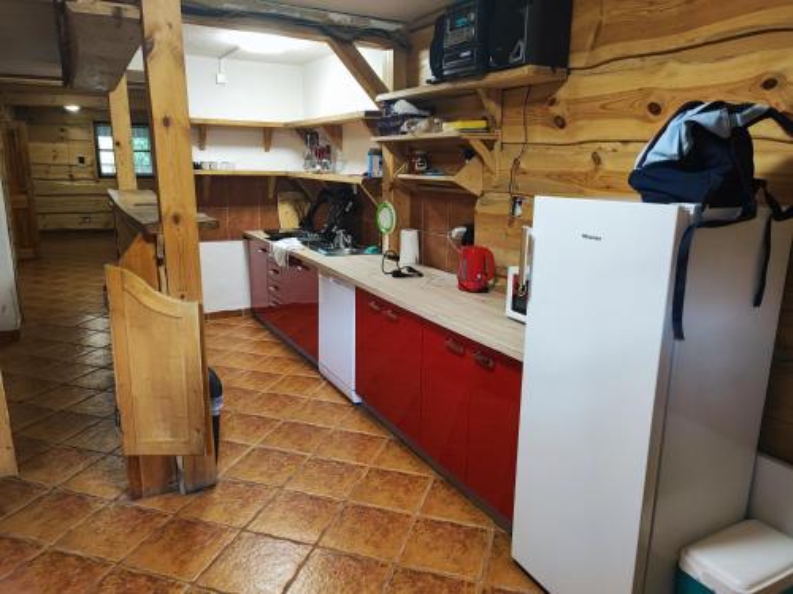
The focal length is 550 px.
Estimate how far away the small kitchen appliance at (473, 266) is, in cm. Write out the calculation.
Opposite edges: (475, 245), (475, 293)
Actual size ≈ 25.0 cm
Size in pixels = 293 - 245 = 48 px
Distance from the camera = focal length * actual size / size in pixels = 550 * 25.0 / 48 = 286.5 cm
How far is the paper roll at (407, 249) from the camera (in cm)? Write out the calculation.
Opposite edges: (409, 228), (408, 266)
Actual size ≈ 24.5 cm
Size in pixels = sqrt((409 - 408)^2 + (266 - 228)^2) = 38 px
Distance from the camera = focal length * actual size / size in pixels = 550 * 24.5 / 38 = 354.6 cm
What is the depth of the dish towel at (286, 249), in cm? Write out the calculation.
Opposite edges: (270, 246), (302, 246)
Actual size ≈ 25.2 cm
Size in pixels = 302 - 270 = 32 px
Distance from the camera = focal length * actual size / size in pixels = 550 * 25.2 / 32 = 433.1 cm
